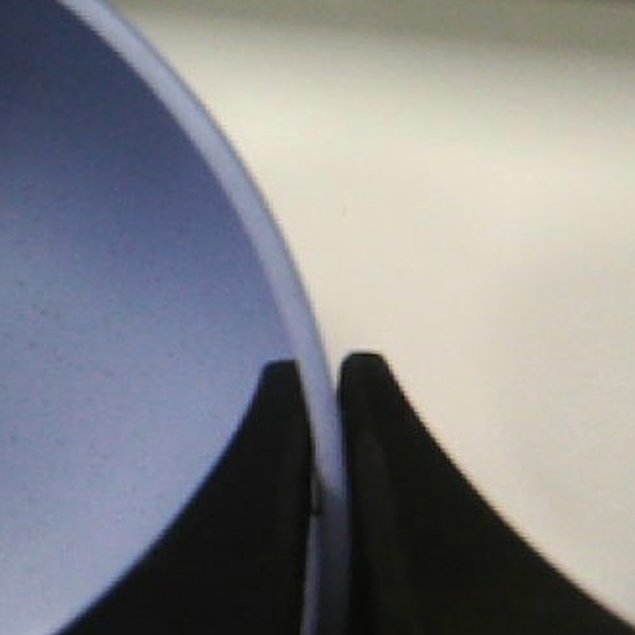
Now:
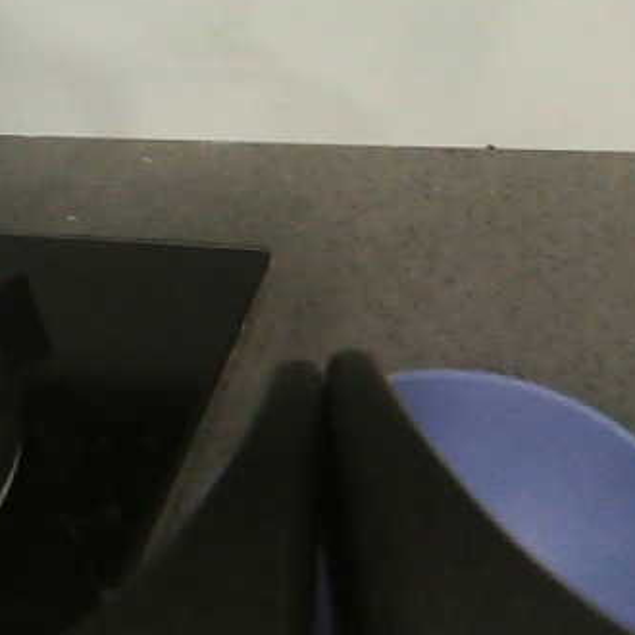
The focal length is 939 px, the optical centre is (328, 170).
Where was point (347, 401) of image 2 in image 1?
on the gripper
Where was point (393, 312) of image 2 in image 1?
out of view
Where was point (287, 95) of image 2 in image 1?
out of view
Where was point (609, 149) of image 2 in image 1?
out of view
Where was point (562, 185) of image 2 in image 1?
out of view
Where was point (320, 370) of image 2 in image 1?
on the gripper
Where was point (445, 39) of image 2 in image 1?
out of view
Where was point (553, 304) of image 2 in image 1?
out of view
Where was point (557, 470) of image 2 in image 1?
out of view
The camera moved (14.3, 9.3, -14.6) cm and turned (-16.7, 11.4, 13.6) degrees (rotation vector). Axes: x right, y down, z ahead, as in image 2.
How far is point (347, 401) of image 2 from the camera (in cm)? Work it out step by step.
In image 1: it moves with the camera, so can't triangulate
Depth ≈ 9.8 cm
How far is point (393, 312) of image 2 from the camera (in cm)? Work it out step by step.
In image 1: out of view, so can't triangulate
Depth ≈ 43.8 cm
